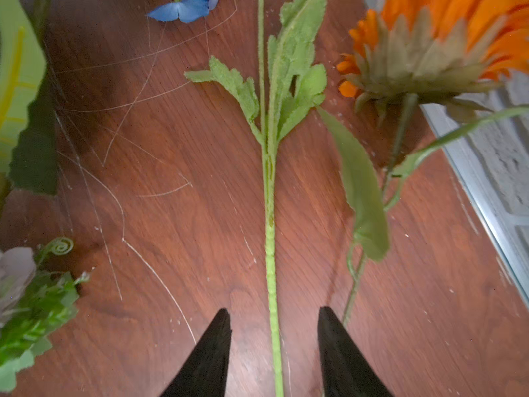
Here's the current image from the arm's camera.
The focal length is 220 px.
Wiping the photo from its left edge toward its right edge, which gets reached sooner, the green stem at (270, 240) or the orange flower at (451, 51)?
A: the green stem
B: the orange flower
A
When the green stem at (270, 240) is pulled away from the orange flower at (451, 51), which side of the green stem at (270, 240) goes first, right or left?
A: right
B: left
B
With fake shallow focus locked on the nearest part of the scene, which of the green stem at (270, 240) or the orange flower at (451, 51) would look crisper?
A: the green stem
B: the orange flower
B
